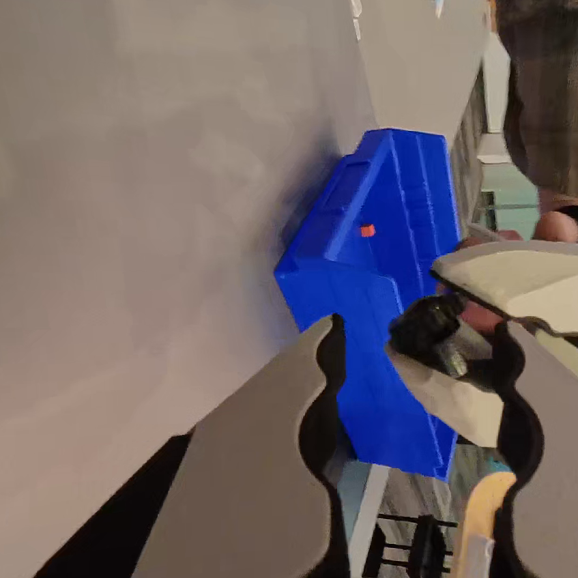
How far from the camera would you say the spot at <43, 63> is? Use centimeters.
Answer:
Approximately 28.9 centimetres.
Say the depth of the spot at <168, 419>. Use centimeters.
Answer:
Approximately 33.8 centimetres.
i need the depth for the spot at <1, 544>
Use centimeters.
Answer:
Approximately 24.9 centimetres.
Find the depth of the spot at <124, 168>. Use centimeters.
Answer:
Approximately 32.4 centimetres.
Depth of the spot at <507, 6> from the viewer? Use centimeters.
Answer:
Approximately 26.5 centimetres.
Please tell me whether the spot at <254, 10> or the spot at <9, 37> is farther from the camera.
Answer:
The spot at <254, 10>.
